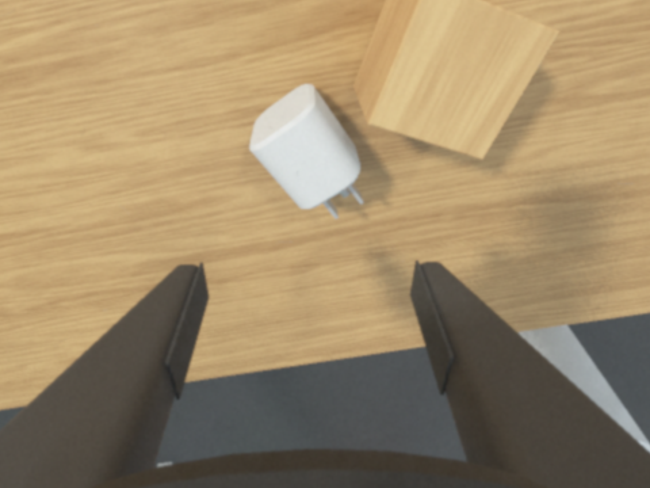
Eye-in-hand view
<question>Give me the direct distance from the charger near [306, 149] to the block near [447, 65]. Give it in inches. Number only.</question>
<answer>2.1</answer>
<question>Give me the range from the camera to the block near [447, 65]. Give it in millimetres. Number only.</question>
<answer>126</answer>
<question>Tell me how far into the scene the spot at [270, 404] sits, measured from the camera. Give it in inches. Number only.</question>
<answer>54.4</answer>
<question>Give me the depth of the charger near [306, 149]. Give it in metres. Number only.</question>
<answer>0.147</answer>
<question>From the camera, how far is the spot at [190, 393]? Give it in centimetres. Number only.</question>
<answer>132.2</answer>
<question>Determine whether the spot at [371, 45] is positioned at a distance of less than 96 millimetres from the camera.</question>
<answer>nope</answer>
